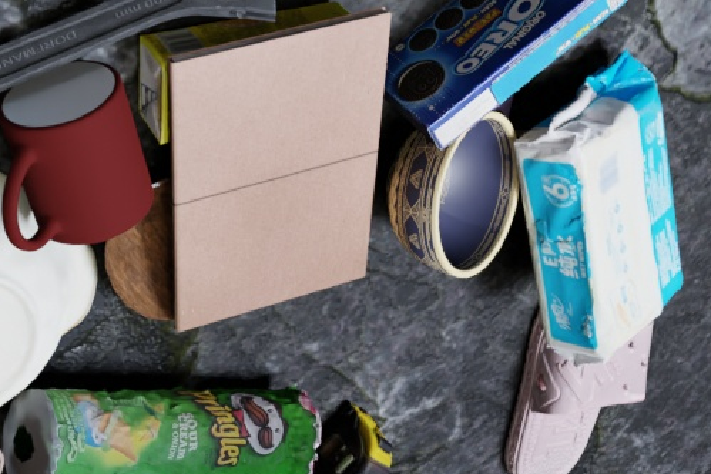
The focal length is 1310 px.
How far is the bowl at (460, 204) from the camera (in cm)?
88.8
